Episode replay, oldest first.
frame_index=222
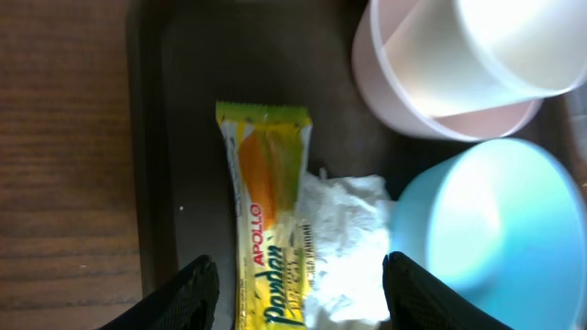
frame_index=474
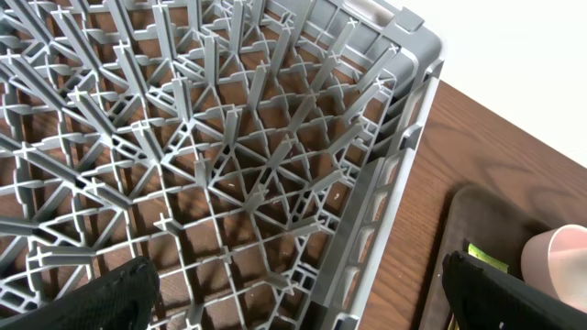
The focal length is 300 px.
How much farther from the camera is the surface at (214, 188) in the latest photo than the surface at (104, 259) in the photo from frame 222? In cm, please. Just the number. 16.2
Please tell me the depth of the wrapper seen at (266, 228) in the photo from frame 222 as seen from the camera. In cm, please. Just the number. 15.2
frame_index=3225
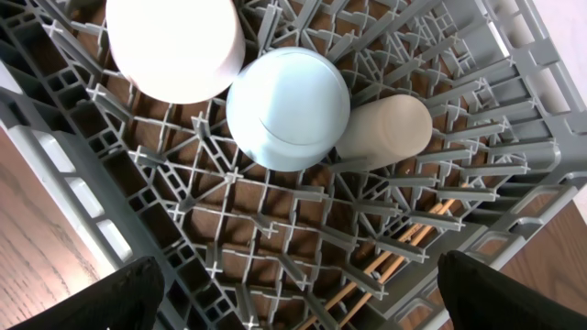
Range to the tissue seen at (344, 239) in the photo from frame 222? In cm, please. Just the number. 15.5
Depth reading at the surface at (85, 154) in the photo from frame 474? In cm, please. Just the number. 28.8
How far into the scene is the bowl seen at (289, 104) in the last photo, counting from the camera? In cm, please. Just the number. 25.2
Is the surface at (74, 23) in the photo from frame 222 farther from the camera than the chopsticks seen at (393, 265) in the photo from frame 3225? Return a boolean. False
